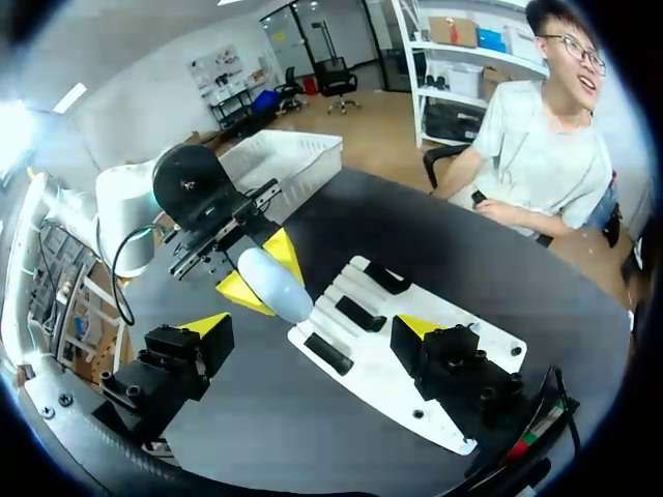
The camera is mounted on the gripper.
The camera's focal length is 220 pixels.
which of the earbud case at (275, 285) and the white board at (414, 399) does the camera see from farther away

The white board.

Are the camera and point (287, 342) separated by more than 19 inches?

No.

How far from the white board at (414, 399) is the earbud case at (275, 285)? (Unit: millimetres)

213 millimetres.

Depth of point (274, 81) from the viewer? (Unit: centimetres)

388 centimetres.

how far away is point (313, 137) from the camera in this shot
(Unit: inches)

20 inches.

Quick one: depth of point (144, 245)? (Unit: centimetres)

26 centimetres.

